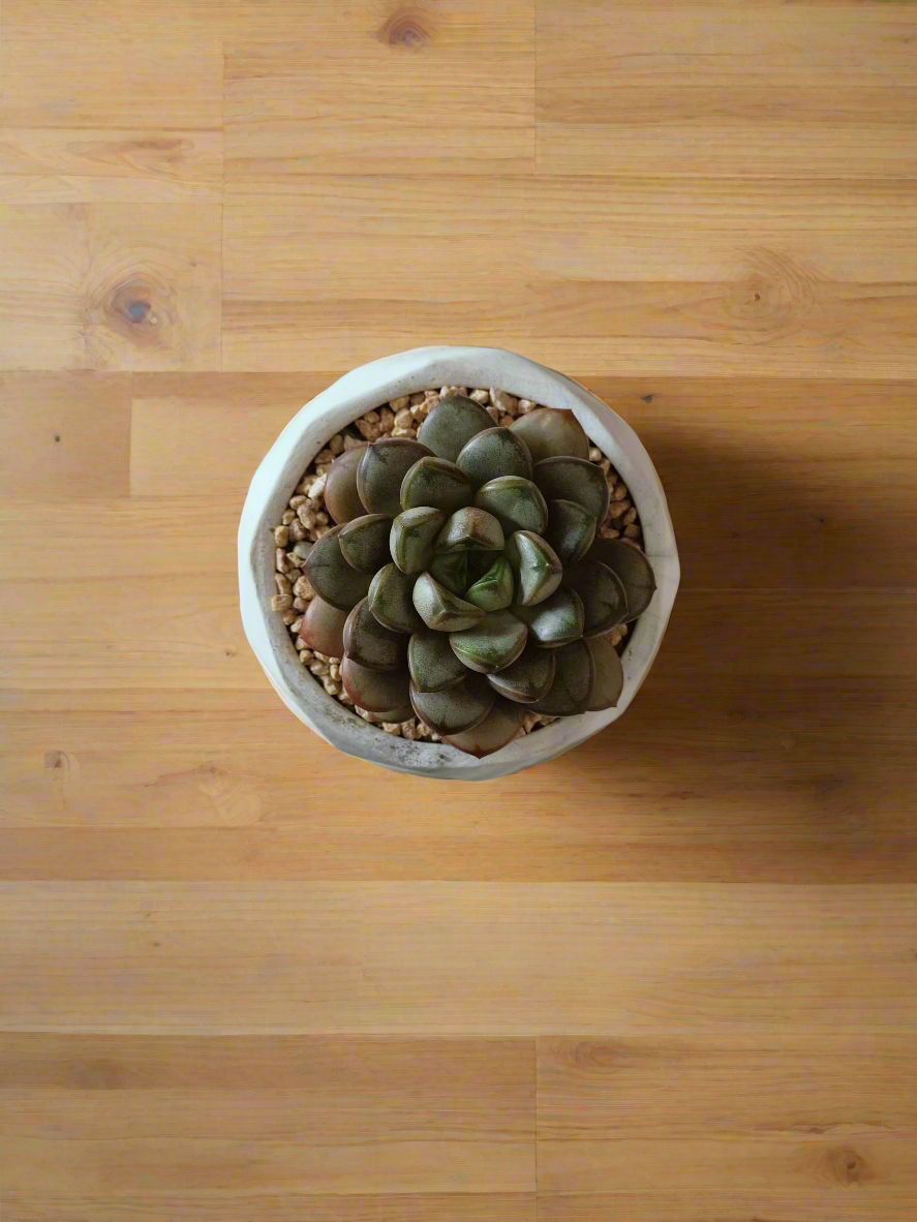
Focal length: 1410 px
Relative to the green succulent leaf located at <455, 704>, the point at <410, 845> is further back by 0.111 metres.
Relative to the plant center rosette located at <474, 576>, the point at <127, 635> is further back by 0.114 metres.
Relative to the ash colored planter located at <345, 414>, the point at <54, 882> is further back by 0.084 metres.
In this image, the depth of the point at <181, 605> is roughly 0.426 metres.
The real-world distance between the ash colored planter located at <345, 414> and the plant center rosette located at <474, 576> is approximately 0.060 metres.
